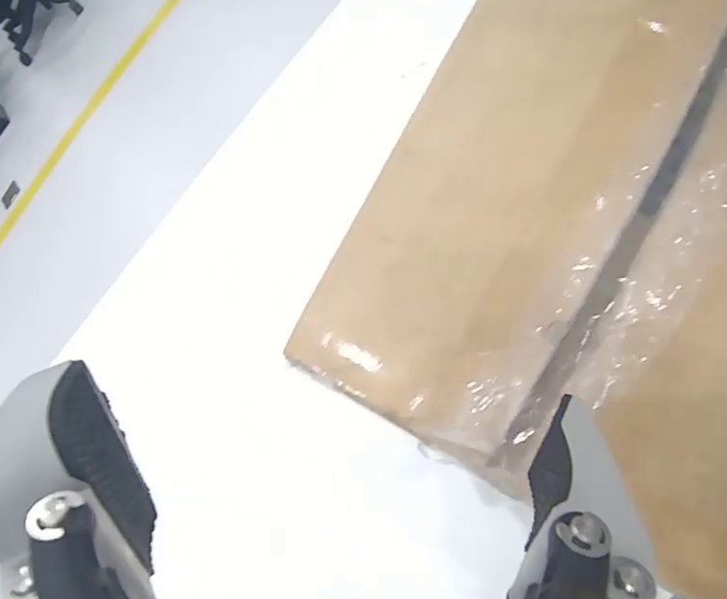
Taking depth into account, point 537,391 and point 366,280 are 9.3 cm apart.
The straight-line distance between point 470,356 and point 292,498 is 25.5 cm.
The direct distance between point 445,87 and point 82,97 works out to 238.5 cm.
